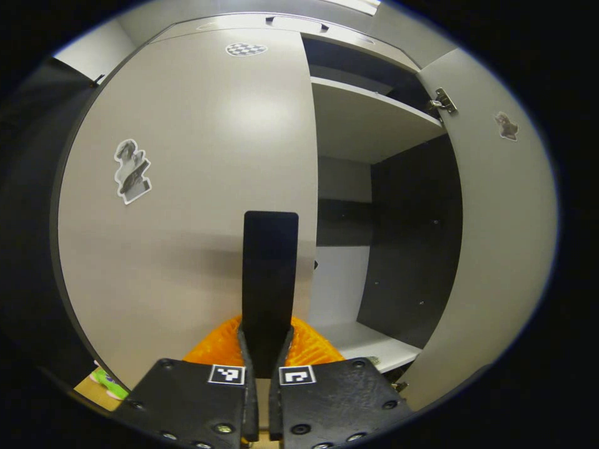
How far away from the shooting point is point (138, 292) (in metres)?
0.102

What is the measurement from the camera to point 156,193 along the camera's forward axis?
10.8 centimetres

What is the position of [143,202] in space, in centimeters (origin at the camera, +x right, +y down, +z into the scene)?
(-10.6, -1.8, 10.5)

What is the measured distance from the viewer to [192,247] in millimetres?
115

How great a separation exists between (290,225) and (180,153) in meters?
0.097

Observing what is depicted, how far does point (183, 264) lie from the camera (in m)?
0.113

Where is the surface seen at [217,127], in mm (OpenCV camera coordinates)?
(-56, -80, 119)

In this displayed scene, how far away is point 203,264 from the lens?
117 millimetres

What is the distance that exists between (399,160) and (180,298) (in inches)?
17.24

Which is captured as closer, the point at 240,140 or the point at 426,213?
the point at 240,140

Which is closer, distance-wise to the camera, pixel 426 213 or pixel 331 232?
pixel 426 213

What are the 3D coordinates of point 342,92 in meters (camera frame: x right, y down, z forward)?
(0.056, -0.166, 0.174)

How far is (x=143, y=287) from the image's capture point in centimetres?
10.4

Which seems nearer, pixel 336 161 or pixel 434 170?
pixel 434 170

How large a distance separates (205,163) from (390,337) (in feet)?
1.485

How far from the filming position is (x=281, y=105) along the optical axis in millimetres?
132

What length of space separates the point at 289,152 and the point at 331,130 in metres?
0.198

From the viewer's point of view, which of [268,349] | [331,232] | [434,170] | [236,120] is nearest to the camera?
[268,349]

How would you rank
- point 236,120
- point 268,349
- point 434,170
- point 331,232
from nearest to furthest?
point 268,349 < point 236,120 < point 434,170 < point 331,232

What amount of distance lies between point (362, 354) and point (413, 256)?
211 millimetres

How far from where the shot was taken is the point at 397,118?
21.8cm

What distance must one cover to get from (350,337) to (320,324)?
0.131 metres

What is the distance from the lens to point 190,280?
11.4 centimetres
